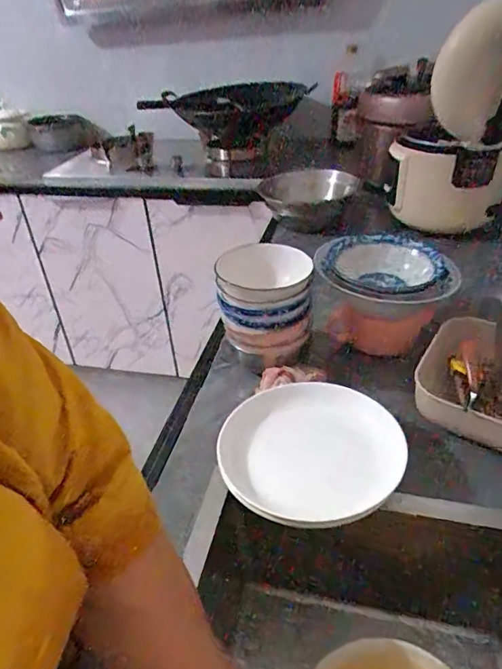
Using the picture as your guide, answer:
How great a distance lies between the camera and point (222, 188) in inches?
53.94

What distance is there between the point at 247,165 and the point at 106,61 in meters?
0.544

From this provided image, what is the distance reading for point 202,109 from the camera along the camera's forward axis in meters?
1.296

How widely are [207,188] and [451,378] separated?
99.6cm

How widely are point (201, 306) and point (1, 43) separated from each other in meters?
1.012

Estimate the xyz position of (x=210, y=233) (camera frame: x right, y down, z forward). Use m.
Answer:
(-0.111, -0.278, 1.324)

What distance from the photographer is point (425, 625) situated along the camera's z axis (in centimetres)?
57.6

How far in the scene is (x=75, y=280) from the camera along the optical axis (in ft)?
5.161

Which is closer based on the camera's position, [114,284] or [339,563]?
[339,563]

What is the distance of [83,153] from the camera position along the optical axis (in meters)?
1.552

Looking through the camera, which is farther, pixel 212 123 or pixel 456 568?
pixel 212 123

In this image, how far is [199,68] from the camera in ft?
4.052

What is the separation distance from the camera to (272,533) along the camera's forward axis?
610mm

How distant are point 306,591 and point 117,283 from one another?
1183 mm

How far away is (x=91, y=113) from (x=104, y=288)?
0.546 meters

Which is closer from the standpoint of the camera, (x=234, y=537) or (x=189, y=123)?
(x=234, y=537)

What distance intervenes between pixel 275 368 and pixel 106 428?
0.362 metres

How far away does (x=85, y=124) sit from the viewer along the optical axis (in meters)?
1.525

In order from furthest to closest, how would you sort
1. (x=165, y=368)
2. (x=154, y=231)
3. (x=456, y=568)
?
(x=165, y=368), (x=154, y=231), (x=456, y=568)

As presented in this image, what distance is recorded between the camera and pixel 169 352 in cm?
176.9

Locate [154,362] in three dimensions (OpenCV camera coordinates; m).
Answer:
(-0.361, 0.105, 1.803)

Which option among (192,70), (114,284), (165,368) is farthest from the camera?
(165,368)

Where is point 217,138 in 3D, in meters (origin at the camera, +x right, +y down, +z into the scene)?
(-0.093, -0.542, 1.330)
